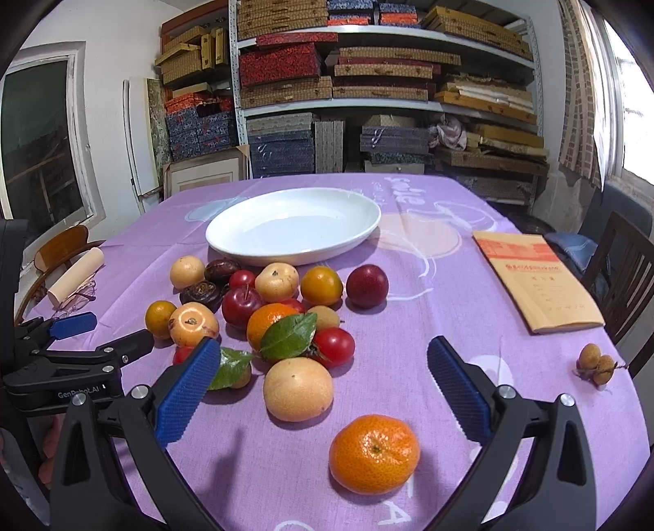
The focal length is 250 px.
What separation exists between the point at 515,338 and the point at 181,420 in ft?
0.852

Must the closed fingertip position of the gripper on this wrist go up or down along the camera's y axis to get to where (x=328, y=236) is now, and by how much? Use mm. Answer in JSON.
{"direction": "up", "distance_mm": 83}

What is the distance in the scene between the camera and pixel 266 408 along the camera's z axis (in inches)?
6.10

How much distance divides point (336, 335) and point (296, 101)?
1.405 m

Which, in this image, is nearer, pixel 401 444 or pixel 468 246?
pixel 401 444

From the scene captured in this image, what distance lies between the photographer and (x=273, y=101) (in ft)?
3.825

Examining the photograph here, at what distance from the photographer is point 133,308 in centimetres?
25.0

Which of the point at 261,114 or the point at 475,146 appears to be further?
the point at 261,114

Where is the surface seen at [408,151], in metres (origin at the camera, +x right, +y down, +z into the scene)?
(0.489, -0.667, 1.258)

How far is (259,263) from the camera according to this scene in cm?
27.0

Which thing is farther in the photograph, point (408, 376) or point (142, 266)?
point (142, 266)

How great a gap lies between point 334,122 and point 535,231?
1.319 meters

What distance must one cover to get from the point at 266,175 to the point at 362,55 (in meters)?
0.951

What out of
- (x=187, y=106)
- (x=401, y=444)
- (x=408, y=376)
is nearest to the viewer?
(x=401, y=444)

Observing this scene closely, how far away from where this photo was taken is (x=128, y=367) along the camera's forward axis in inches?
6.91

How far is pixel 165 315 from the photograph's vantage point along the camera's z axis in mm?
197

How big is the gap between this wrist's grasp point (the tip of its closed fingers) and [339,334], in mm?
50

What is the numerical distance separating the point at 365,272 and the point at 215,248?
183 mm

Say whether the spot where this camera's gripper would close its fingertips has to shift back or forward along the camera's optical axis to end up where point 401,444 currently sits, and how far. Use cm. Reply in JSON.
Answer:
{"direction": "back", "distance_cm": 3.3}

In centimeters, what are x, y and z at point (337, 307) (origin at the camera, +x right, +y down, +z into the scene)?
(1.4, 3.7, 24.1)

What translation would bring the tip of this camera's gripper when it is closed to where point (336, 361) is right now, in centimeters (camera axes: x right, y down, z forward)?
(0.8, 2.9, 4.0)

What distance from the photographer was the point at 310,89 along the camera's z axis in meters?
1.111

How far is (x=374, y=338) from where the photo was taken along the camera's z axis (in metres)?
0.205

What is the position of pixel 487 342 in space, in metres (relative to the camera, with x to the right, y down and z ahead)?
(0.148, 0.066, 0.184)

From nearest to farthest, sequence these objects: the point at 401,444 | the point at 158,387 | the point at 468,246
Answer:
the point at 158,387 < the point at 401,444 < the point at 468,246

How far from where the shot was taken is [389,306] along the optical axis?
0.236 meters

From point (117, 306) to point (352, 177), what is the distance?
65.5cm
